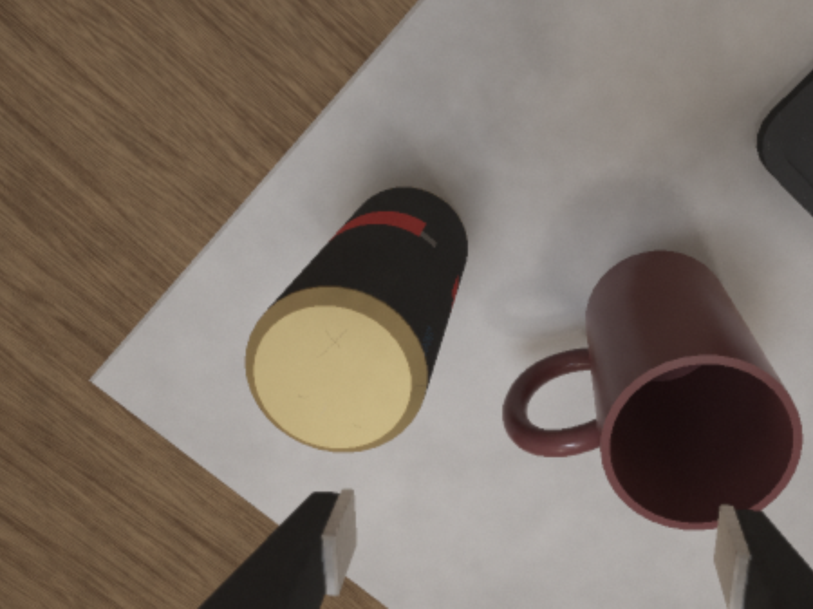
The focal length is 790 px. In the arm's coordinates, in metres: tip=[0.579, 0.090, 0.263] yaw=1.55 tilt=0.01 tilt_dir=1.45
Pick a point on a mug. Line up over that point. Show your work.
Mug: at (680, 414)
Where the gripper would land: (542, 217)
Error right in the image ≈ 0.062 m
Error up in the image ≈ -0.075 m
Image right, in the arm's axes = (cos(yaw), sin(yaw)) = (cos(1.55), sin(1.55)) = (0.021, 1.000)
Image up, in the arm's axes = (-sin(yaw), cos(yaw)) = (-1.000, 0.021)
Move = error right × image right + error up × image up = 0.062 × (0.021, 1.000) + (-0.075) × (-1.000, 0.021) = (0.076, 0.060) m
Goal = tip + move = (0.579, 0.090) + (0.076, 0.060) = (0.655, 0.150) m
Distance to move = √(0.076² + 0.060²) = 0.097 m
Already lined up (within 0.02 m)? 0.097 ≥ 0.02, so no
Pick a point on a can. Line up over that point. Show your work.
Can: at (362, 326)
Where the gripper would land: (542, 217)
Error right in the image ≈ -0.049 m
Error up in the image ≈ 0.003 m
Image right, in the arm's axes = (cos(yaw), sin(yaw)) = (cos(1.55), sin(1.55)) = (0.021, 1.000)
Image up, in the arm's axes = (-sin(yaw), cos(yaw)) = (-1.000, 0.021)
Move = error right × image right + error up × image up = -0.049 × (0.021, 1.000) + 0.003 × (-1.000, 0.021) = (-0.004, -0.049) m
Goal = tip + move = (0.579, 0.090) + (-0.004, -0.049) = (0.575, 0.041) m
Distance to move = √((-0.004)² + (-0.049)²) = 0.049 m
Already lined up (within 0.02 m)? 0.049 ≥ 0.02, so no
